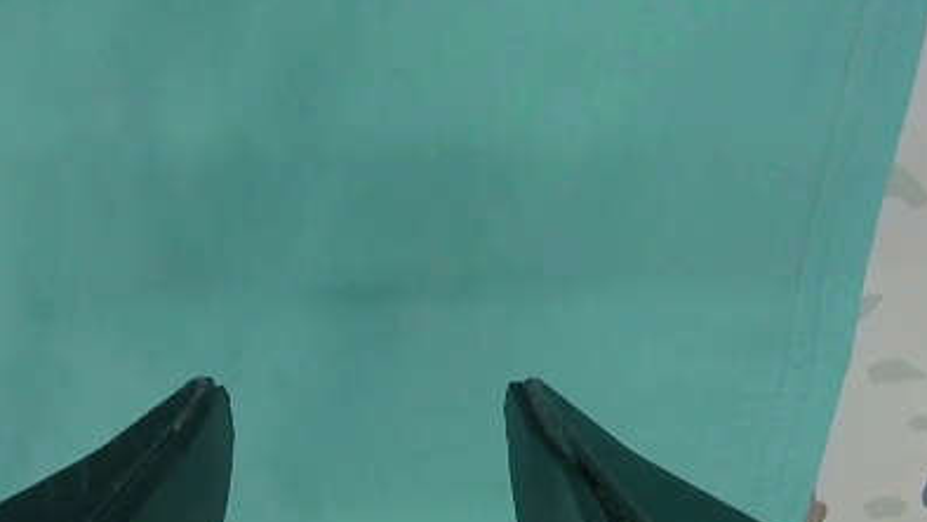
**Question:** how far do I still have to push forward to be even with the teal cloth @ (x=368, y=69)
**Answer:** 8 centimeters

